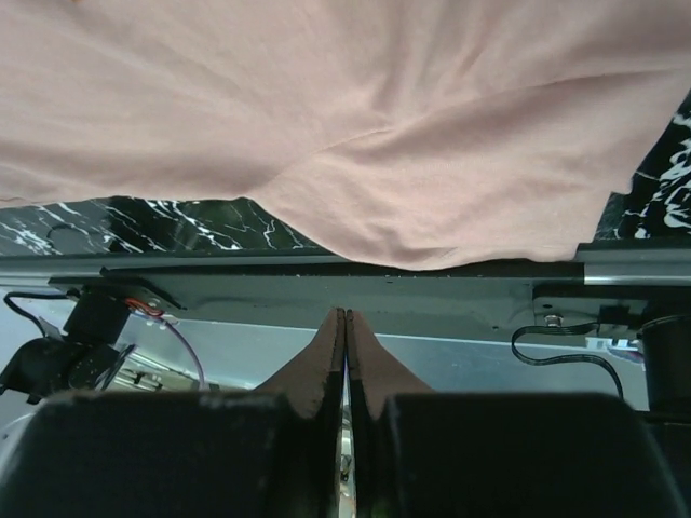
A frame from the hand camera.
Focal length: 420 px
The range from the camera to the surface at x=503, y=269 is 30.3 centimetres.
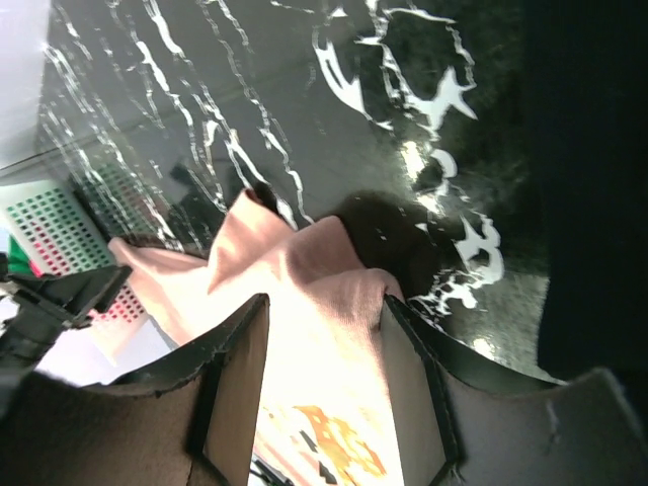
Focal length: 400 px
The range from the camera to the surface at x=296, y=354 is 20.6 centimetres.
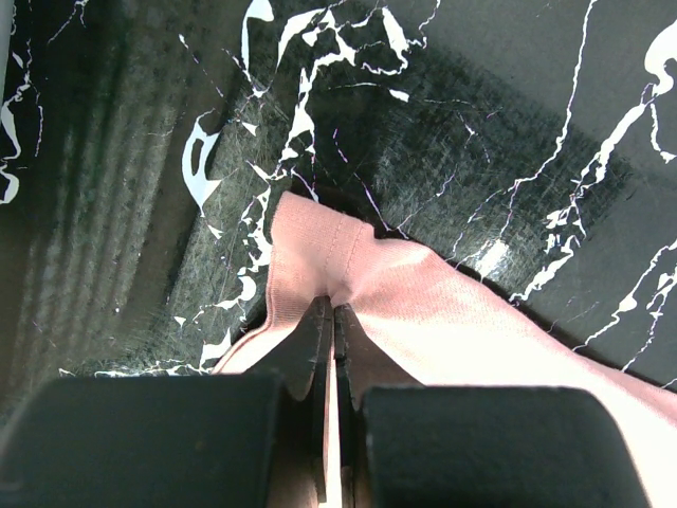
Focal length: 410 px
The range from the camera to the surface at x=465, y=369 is 16.4 centimetres.
